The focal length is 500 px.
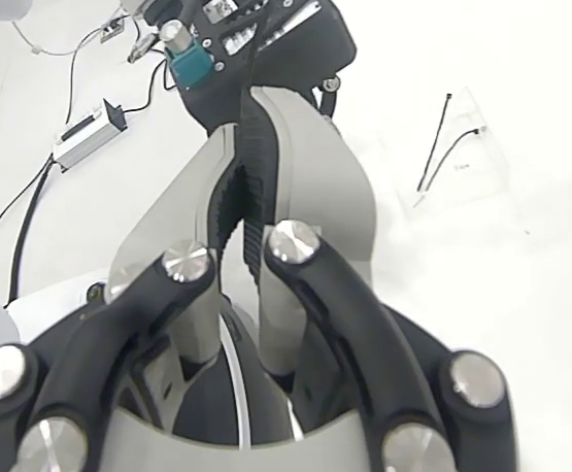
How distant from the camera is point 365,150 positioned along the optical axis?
0.506 m

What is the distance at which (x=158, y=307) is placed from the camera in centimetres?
8.3

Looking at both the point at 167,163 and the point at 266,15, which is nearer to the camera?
the point at 266,15

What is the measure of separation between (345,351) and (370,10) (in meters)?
0.578

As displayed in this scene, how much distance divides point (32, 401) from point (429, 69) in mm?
521

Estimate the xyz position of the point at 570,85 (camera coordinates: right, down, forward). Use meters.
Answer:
(0.263, -0.138, 0.458)

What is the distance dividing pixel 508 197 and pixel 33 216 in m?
1.637

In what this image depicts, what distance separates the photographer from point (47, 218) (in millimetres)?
1667

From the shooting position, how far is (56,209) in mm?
1674

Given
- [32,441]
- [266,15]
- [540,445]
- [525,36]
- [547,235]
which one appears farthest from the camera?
[525,36]

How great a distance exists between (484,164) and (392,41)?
18.0 cm

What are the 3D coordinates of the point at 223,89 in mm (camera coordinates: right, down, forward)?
(-20, -53, 175)

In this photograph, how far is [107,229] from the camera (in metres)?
1.553

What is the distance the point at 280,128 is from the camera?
0.349 feet

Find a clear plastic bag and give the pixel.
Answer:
(466, 170)

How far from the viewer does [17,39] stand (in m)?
2.222

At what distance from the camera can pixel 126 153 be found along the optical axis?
1.657 m

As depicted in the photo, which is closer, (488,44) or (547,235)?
(547,235)
